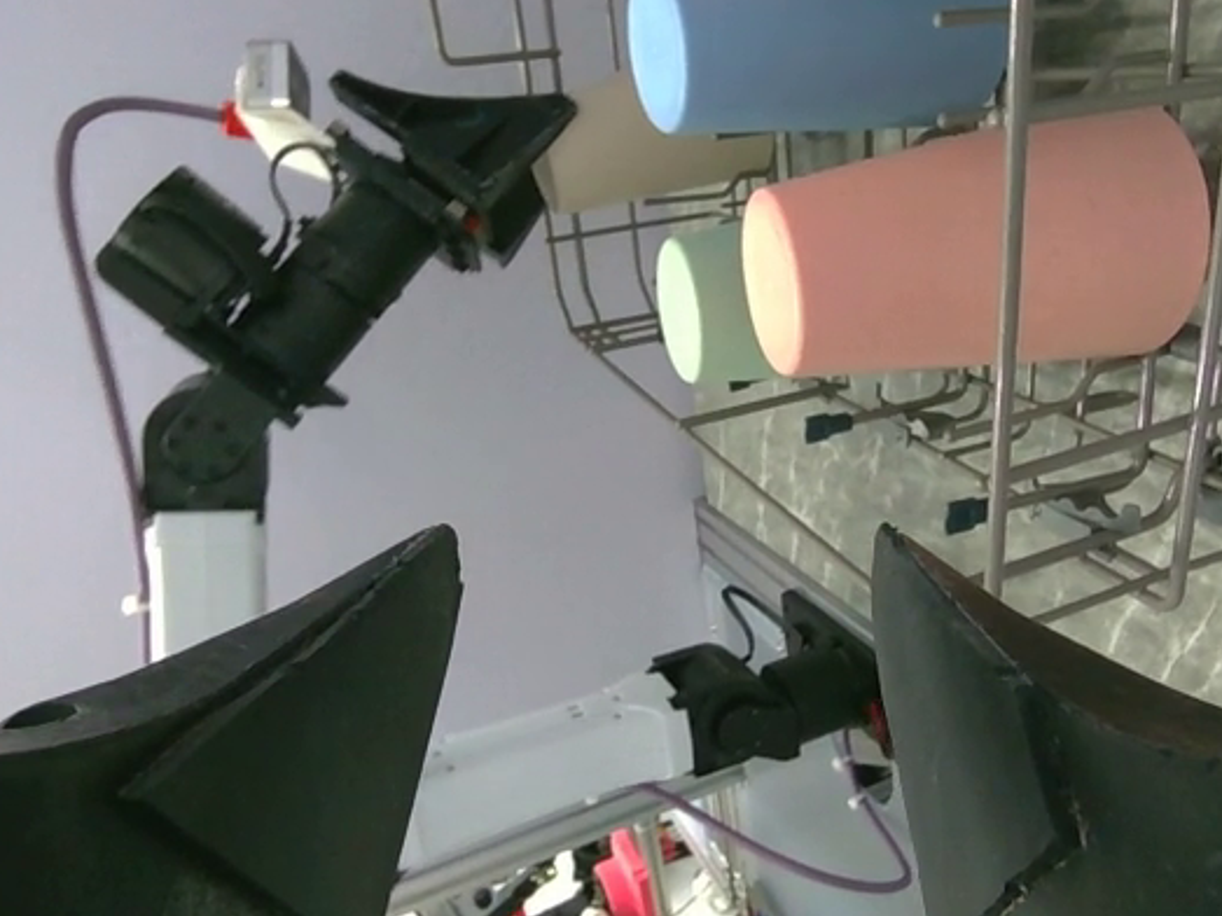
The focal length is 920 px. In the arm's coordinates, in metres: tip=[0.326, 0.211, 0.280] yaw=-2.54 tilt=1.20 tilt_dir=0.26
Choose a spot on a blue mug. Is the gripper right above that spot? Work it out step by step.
Blue mug: pixel (802, 29)
Spot straight below the gripper: right of the picture
Offset right in the picture ≈ -0.199 m
Offset up in the picture ≈ 0.044 m
Picture right, in the arm's axes = (cos(yaw), sin(yaw)) = (cos(-2.54), sin(-2.54)) = (-0.824, -0.566)
Picture up, in the arm's axes = (-sin(yaw), cos(yaw)) = (0.566, -0.824)
Move = offset right * picture right + offset up * picture up = -0.199 * (-0.824, -0.566) + 0.044 * (0.566, -0.824) = (0.189, 0.076) m
Target = tip + move = (0.326, 0.211) + (0.189, 0.076) = (0.515, 0.287) m
Length of the move = sqrt(0.189^2 + 0.076^2) = 0.204 m
Lined up (within 0.02 m)? 0.204 >= 0.02, so no
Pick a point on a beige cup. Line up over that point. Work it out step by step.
Beige cup: pixel (611, 157)
Spot straight below the gripper: right of the picture
Offset right in the picture ≈ -0.390 m
Offset up in the picture ≈ -0.047 m
Picture right, in the arm's axes = (cos(yaw), sin(yaw)) = (cos(-2.54), sin(-2.54)) = (-0.824, -0.566)
Picture up, in the arm's axes = (-sin(yaw), cos(yaw)) = (0.566, -0.824)
Move = offset right * picture right + offset up * picture up = -0.390 * (-0.824, -0.566) + (-0.047) * (0.566, -0.824) = (0.295, 0.259) m
Target = tip + move = (0.326, 0.211) + (0.295, 0.259) = (0.621, 0.470) m
Length of the move = sqrt(0.295^2 + 0.259^2) = 0.393 m
Lined up before the move (within 0.02 m)? 0.393 >= 0.02, so no
